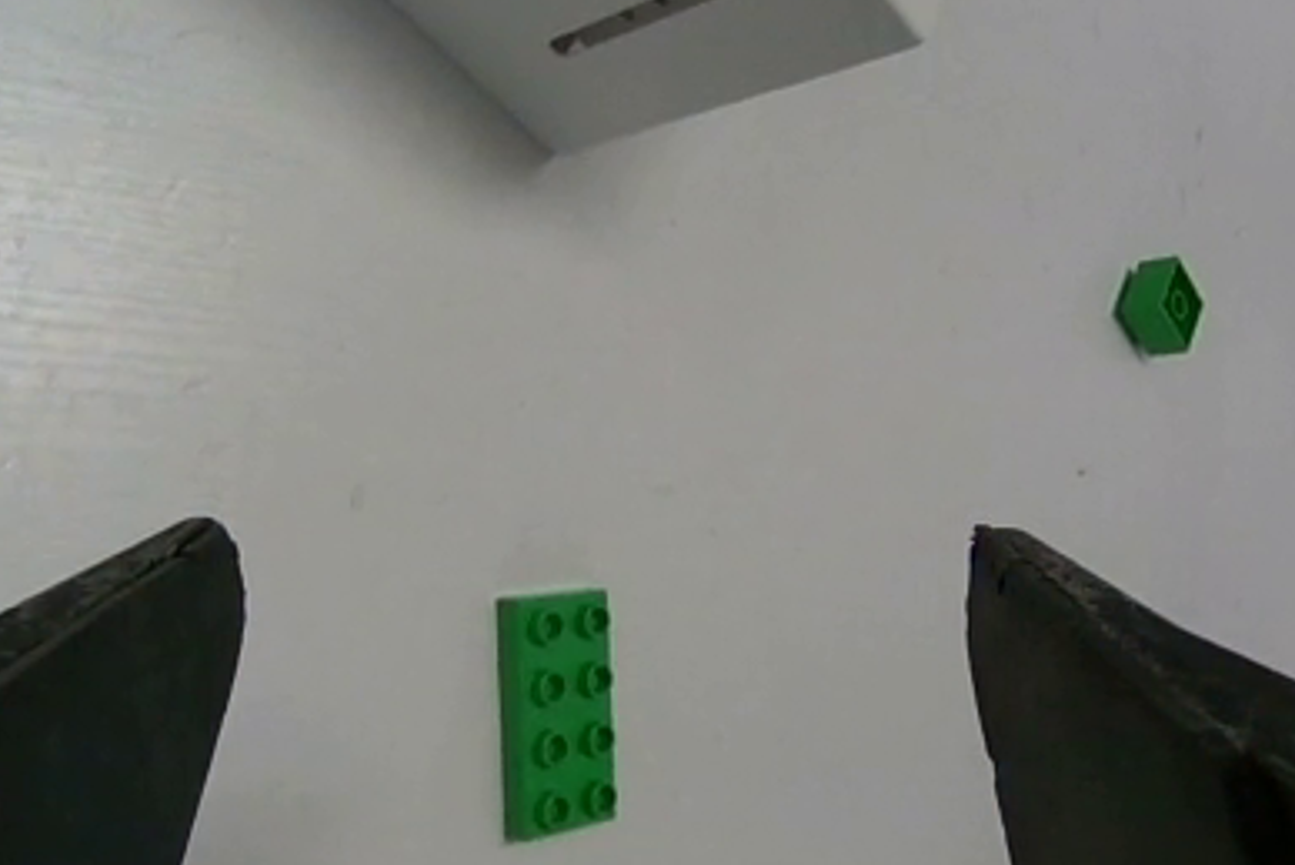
Let me know the length of the long green lego seen at x=555, y=636. (in cm) Number only.
6.2
Depth of the long green lego seen at x=555, y=636 from the viewer in cm? Number only.
34.9
